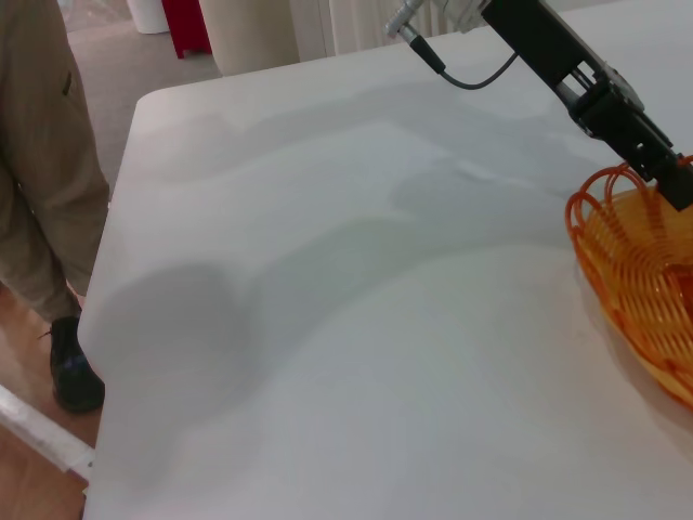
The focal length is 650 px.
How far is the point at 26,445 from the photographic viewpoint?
129.0cm

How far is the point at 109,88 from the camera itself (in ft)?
9.164

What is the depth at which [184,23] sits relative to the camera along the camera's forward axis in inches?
115.69

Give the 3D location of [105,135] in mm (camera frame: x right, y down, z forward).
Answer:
(-894, -452, 2385)

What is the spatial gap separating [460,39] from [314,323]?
0.448 meters

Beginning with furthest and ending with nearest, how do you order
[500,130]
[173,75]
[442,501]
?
[173,75] → [500,130] → [442,501]

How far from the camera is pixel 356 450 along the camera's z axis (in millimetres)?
291

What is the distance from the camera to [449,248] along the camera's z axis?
0.402m

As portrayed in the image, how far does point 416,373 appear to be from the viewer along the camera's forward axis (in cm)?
32.3

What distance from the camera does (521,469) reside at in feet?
0.895

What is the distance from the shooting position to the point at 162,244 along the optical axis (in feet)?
1.477

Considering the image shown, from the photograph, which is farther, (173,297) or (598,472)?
(173,297)

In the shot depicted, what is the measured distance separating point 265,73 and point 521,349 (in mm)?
476

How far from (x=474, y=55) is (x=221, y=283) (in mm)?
387

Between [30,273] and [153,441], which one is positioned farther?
[30,273]

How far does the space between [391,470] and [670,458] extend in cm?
11.3

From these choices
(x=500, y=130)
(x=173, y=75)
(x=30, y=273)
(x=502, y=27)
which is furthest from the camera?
(x=173, y=75)

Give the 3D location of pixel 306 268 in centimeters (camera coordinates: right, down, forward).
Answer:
(-2.9, 0.4, 40.5)

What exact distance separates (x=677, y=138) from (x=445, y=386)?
285mm

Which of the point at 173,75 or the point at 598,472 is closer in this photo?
the point at 598,472

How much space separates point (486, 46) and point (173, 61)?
2564 millimetres

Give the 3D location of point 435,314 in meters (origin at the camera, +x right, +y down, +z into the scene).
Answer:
(0.045, 0.029, 0.355)

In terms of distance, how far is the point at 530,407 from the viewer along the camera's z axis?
0.297m
